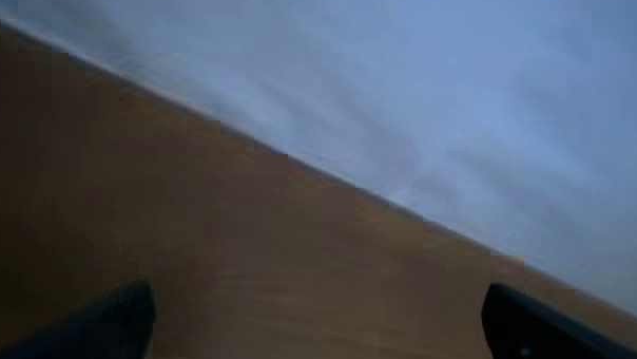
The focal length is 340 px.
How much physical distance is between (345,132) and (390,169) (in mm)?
116

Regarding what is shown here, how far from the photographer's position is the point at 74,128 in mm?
484

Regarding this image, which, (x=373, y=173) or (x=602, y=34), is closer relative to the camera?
(x=602, y=34)

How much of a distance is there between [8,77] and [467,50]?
0.674 m

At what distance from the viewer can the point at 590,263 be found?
0.730 meters

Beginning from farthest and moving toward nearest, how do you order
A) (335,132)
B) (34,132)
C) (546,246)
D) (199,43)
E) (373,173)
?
(546,246) → (373,173) → (335,132) → (199,43) → (34,132)

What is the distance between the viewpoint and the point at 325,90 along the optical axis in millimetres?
566

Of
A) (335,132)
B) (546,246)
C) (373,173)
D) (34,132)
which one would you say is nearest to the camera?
(34,132)

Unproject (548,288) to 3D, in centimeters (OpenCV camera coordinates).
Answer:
(49.6, 23.4, 73.7)

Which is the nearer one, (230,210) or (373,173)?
(230,210)

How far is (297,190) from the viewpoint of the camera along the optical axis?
1.968 ft

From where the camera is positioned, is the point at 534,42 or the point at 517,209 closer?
the point at 534,42

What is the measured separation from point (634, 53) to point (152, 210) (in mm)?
685

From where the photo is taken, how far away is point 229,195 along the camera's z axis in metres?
0.528

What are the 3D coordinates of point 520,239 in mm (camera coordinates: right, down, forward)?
(421, 124, 714)

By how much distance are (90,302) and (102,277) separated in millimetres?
30

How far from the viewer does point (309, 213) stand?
576 millimetres

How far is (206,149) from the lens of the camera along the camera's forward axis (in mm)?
569

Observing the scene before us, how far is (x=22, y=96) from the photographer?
482 millimetres

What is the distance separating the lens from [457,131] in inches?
22.72

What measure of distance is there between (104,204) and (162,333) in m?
0.183

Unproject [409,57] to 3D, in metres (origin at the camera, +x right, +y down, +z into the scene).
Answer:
(0.137, -0.183, 0.513)

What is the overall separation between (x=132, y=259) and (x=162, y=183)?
12.5cm
